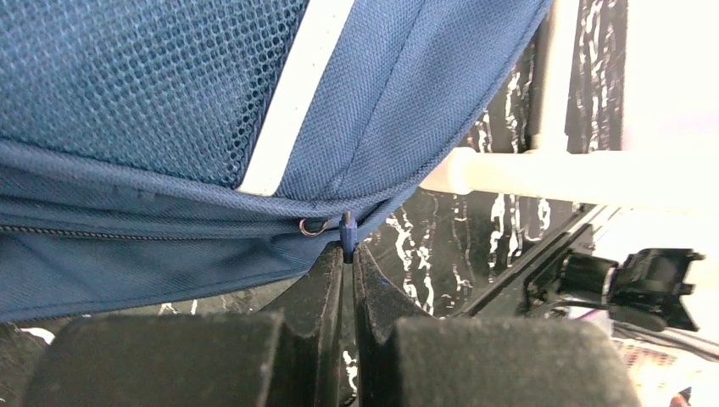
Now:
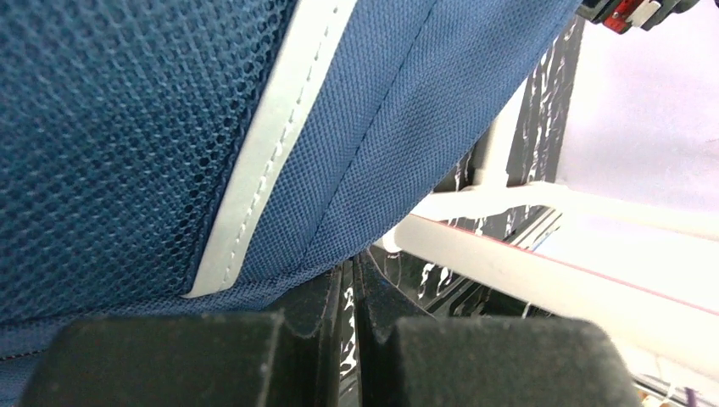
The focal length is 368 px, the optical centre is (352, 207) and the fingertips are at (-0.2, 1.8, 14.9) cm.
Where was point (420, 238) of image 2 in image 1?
[492, 178]
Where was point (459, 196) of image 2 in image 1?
[517, 157]
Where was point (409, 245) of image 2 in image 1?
[481, 184]
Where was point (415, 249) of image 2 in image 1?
[489, 188]
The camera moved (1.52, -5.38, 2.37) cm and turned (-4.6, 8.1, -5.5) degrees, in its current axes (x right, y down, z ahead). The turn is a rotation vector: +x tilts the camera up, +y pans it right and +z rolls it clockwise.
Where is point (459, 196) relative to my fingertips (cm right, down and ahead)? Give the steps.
Same point in image 1: (517, 157)
Lens distortion: small
With the camera's turn undone = (517, 157) rotated by (4.6, -8.1, 5.5) degrees = (465, 143)
Disparity in y = 143 − 196 = -53 px
Pixels from centre = 143 − 207 = -64 px
Depth = (focal length × move down − pixels from centre × move ahead) / disparity = (368 × (-5.38) − (-64) × 2.37) / (-53) = (-1979.84 − (-151.68)) / (-53) = -1828.16 / (-53) = 34.5 cm
Right of the camera = (x − centre x) × depth / focal length = (459 − 352) × 34.5 / 368 = 10.0 cm
Down from the camera = (y − centre y) × depth / focal length = (196 − 207) × 34.5 / 368 = -1.0 cm
Offset = (right, down, depth) − fingertips = (10.0, -1.0, 34.5) − (-0.2, 1.8, 14.9) = (10.2, -2.8, 19.6) cm
Would closing now pinch that exact spot? no
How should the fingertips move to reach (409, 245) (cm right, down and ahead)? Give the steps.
Same point in image 1: (481, 184)
Lens distortion: small
With the camera's turn undone = (481, 184) rotated by (4.6, -8.1, 5.5) degrees = (429, 165)
Disparity in y = 165 − 245 = -80 px
Pixels from centre = 165 − 207 = -42 px
Depth = (focal length × move down − pixels from centre × move ahead) / disparity = (368 × (-5.38) − (-42) × 2.37) / (-80) = (-1979.84 − (-99.54)) / (-80) = -1880.3 / (-80) = 23.5 cm
Right of the camera = (x − centre x) × depth / focal length = (409 − 352) × 23.5 / 368 = 3.6 cm
Down from the camera = (y − centre y) × depth / focal length = (245 − 207) × 23.5 / 368 = 2.4 cm
Offset = (right, down, depth) − fingertips = (3.6, 2.4, 23.5) − (-0.2, 1.8, 14.9) = (3.8, 0.6, 8.6) cm
Would closing now pinch that exact spot? no
